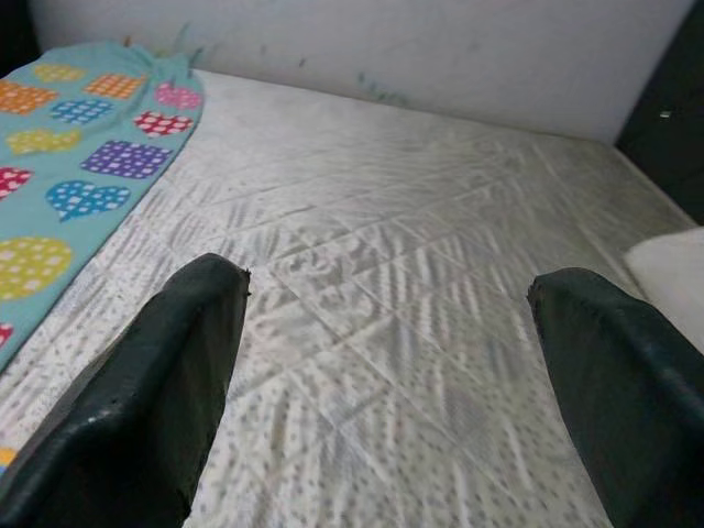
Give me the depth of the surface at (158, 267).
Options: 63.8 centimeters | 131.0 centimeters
63.8 centimeters
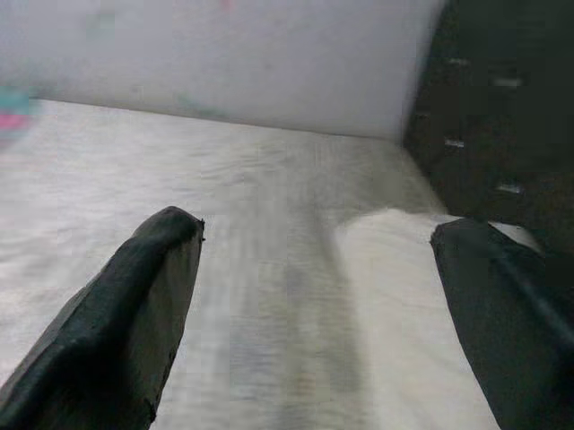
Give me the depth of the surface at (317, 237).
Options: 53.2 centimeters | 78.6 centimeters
78.6 centimeters
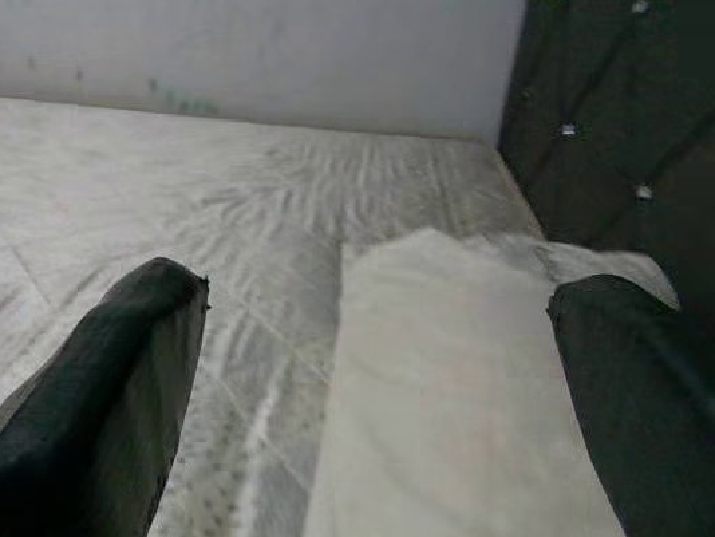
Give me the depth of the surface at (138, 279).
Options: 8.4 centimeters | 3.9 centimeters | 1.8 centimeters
8.4 centimeters
